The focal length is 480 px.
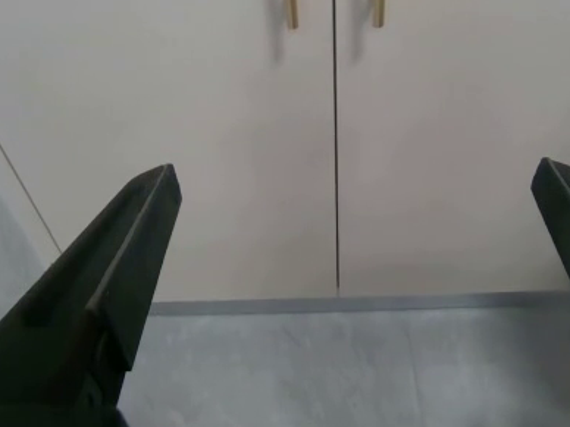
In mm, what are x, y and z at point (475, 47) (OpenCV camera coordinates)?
(188, -165, 454)

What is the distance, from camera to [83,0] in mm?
448

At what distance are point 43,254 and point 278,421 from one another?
421 mm

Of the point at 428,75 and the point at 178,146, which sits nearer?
the point at 428,75

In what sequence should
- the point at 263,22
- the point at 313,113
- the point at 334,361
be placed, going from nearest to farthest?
1. the point at 263,22
2. the point at 313,113
3. the point at 334,361

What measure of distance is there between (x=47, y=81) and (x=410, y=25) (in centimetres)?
37.4

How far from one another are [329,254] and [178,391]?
33.8 cm

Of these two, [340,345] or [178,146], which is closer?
[178,146]

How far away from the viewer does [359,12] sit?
438 millimetres

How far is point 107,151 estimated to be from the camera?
568 millimetres

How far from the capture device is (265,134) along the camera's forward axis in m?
0.538

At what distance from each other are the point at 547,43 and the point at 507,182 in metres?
0.182

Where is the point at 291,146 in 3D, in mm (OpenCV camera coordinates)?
(8, -78, 548)

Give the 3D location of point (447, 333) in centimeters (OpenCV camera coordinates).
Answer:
(28.0, 20.8, 81.2)

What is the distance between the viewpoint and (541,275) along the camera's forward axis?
2.281 feet

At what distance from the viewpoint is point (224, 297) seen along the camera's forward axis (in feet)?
2.474

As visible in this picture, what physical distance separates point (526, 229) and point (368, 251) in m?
0.219

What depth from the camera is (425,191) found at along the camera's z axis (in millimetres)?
588

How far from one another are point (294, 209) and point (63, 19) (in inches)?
12.73

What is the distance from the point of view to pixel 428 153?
1.791 ft

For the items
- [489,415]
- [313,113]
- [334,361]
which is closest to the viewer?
[313,113]

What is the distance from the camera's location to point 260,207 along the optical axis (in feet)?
2.030

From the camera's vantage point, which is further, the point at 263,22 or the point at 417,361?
the point at 417,361
